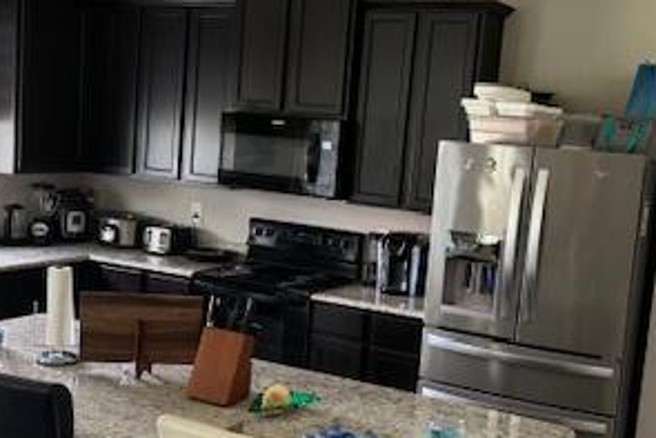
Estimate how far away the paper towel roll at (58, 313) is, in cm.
309.6
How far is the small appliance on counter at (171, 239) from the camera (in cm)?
576.6
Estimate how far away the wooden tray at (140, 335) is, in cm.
288.9
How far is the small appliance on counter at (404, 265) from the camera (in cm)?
502.0
